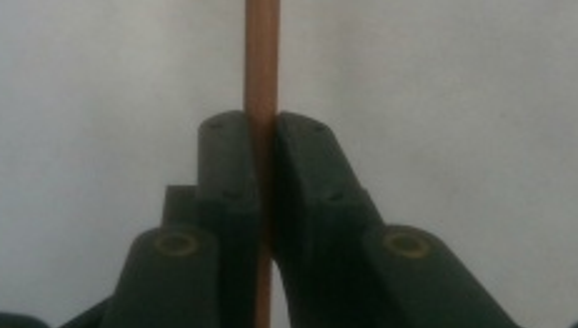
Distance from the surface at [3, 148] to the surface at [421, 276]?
Approximately 11.2 cm.
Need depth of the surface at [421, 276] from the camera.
Approximately 6.6 cm.
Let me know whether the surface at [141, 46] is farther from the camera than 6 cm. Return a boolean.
True
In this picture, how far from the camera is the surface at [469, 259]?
Approximately 14.9 cm.
